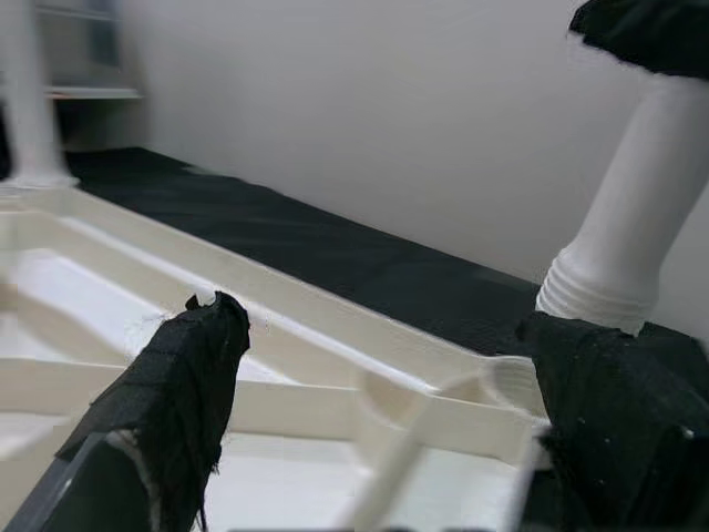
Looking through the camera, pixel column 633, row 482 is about 7 centimeters away.
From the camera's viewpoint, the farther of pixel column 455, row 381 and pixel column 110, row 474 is pixel column 455, row 381.
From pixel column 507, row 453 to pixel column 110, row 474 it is 23 centimeters.
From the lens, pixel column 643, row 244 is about 21 centimeters away.
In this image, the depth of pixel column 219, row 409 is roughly 9 centimeters.
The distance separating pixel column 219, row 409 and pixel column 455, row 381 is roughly 20 centimeters.
